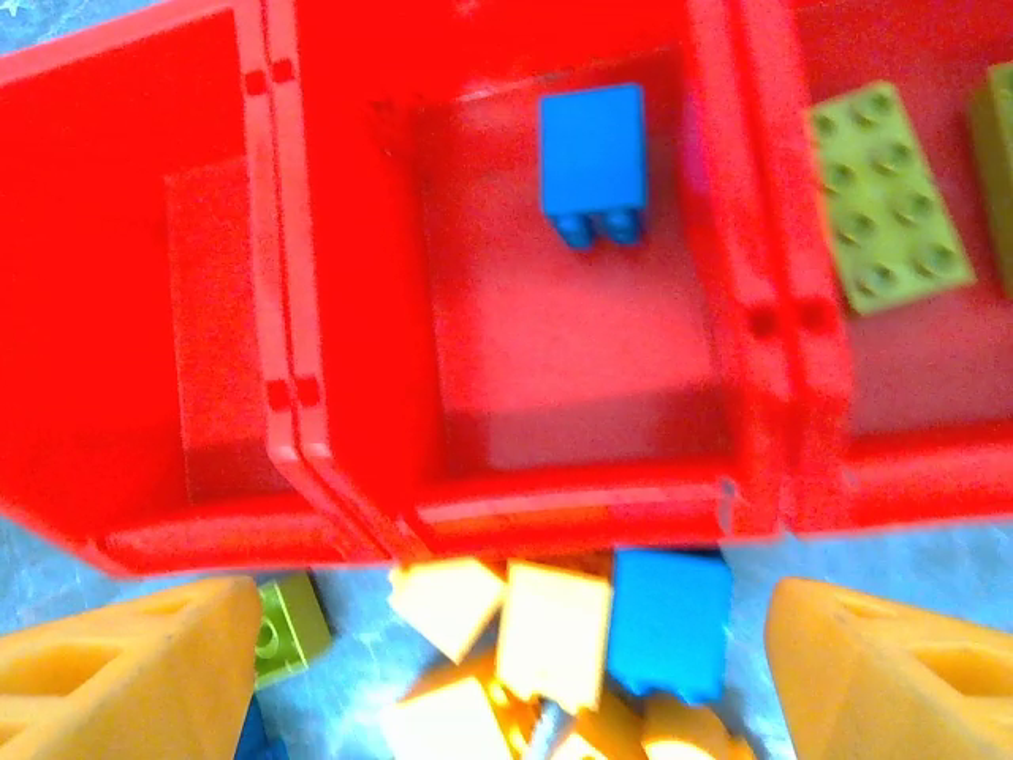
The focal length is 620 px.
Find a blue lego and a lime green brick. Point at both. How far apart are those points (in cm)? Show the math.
Blue lego: at (592, 127), depth ≈ 19.1 cm
Lime green brick: at (898, 249), depth ≈ 17.6 cm
Difference across the image ≈ 9.5 cm
Depth difference = 19.1 − 17.6 = 1.5 cm
Total distance = √(difference across the image² + depth difference²) = √(9.5² + 1.5²) = 9.6 cm
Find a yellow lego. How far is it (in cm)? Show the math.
Pixel: (554, 624)
Opposite edges: (544, 696), (563, 571)
Span in pixels = √((563 − 544)² + (696 − 571)²) = 126 px
Actual span ≈ 3.9 cm
Depth = focal length × actual span ÷ span in pixels = 620 × 3.9 ÷ 126 = 19.2 cm
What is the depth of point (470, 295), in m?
0.232
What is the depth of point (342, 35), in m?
0.196
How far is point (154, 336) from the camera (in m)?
0.258
